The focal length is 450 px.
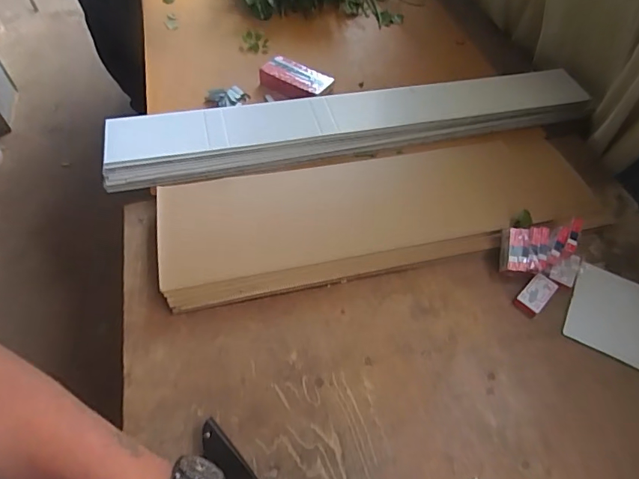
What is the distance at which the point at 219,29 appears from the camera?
110.7 centimetres

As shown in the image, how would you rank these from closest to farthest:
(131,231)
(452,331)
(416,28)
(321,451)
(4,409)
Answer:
(4,409) → (321,451) → (452,331) → (131,231) → (416,28)

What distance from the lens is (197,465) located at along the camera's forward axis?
36.5 cm

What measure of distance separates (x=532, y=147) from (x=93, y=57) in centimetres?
192.8

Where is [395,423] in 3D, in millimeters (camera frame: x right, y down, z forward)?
(98, 234, 567)

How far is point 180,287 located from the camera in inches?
25.54

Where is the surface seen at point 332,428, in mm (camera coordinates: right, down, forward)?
(18, 235, 561)

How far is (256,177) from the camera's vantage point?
2.579ft

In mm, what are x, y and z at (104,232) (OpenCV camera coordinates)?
(-773, -26, 1701)

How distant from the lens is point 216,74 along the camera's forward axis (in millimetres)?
1052

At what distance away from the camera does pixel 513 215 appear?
0.730m

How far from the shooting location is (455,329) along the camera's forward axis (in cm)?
63.9

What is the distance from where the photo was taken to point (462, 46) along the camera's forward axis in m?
1.097

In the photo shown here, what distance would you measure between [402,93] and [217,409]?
0.674 meters

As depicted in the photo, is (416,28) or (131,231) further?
(416,28)

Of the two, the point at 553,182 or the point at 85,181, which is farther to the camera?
the point at 85,181

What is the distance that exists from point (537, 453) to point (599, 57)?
2.730ft

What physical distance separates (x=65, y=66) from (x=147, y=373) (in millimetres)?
1911

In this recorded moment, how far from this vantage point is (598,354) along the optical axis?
2.032ft

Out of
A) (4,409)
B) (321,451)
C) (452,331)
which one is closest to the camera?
(4,409)

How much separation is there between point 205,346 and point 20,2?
2.516m

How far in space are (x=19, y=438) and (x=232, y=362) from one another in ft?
0.994
